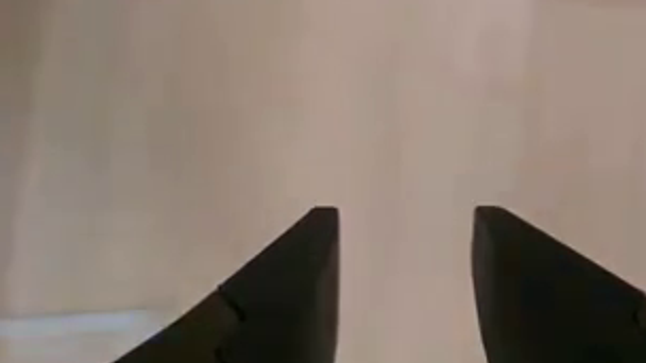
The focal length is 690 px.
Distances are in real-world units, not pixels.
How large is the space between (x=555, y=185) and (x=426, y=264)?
0.204 ft

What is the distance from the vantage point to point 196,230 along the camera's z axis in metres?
0.319

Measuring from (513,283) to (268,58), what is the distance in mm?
245

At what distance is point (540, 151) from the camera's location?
0.923 feet

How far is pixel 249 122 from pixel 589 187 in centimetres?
14.8

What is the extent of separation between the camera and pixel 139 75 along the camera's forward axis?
1.073 feet

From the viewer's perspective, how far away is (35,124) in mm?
340

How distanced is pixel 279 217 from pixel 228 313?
0.780ft

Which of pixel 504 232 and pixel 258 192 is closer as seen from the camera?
pixel 504 232

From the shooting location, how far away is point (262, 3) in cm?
31.2

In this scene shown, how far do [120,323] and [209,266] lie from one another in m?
0.052

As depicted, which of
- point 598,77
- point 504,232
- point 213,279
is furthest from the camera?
point 213,279

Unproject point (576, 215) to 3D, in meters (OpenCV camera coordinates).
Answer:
(0.102, 0.013, 0.278)

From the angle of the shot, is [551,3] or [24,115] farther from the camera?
[24,115]

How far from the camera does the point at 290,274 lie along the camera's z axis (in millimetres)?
82

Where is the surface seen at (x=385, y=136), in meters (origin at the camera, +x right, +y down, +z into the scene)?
(0.027, -0.020, 0.298)

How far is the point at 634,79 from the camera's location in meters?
0.272

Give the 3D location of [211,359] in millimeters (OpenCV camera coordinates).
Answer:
(-10, 16, 62)

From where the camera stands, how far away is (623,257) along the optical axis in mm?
274

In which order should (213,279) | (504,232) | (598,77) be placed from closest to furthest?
(504,232) → (598,77) → (213,279)

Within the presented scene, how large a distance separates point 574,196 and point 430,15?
9.6 cm

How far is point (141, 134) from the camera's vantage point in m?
0.326
